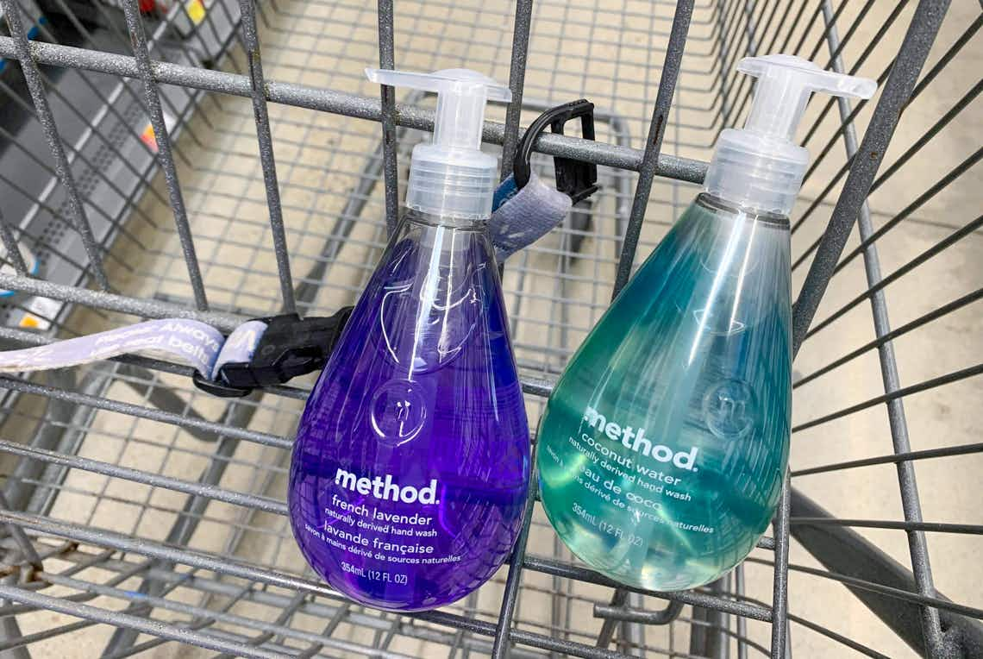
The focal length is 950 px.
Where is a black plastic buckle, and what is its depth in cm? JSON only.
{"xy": [279, 354], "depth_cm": 37.2}
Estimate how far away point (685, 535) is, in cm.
31.4
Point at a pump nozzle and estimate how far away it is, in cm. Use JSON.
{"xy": [772, 132], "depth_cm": 29.9}
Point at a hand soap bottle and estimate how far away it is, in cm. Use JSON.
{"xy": [419, 392], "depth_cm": 31.5}
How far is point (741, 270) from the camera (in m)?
0.306
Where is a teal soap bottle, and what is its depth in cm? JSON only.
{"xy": [690, 366], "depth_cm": 30.8}
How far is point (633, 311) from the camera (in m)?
0.324
